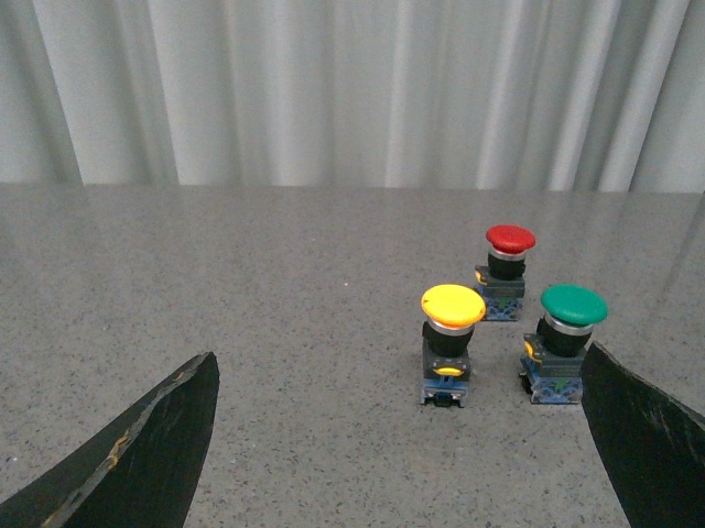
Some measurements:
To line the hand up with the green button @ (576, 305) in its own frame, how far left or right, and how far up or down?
Right: 12.8 cm, then down: 8.2 cm
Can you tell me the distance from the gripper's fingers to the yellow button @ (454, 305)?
About 17.4 cm
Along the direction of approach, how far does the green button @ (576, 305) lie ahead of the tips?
About 14.2 cm
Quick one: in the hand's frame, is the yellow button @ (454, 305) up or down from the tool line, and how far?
Down: 8.2 cm
